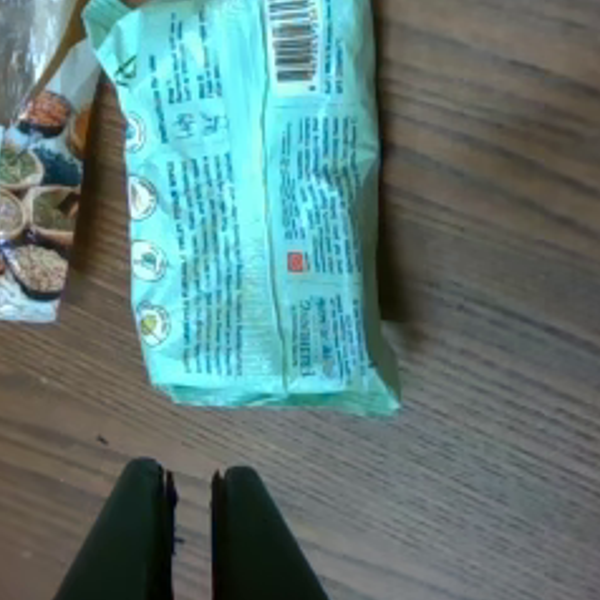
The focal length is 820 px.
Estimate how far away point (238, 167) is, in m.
0.214
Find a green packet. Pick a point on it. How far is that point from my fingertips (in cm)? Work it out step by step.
Where the fingertips would meet: pixel (213, 505), depth ~ 9.5 cm
Green packet: pixel (235, 61), depth ~ 20.9 cm
Forward = object depth - fingertip depth = 20.9 - 9.5 = 11.4 cm
Right of the fingertips ~ 0.5 cm
Down from the fingertips ~ -7.1 cm
Total distance = sqrt(forward**2 + right**2 + down**2) = sqrt(11.4**2 + 0.5**2 + (-7.1)**2) = 13.4 cm
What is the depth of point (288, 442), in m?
0.259
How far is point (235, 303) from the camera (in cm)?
22.2
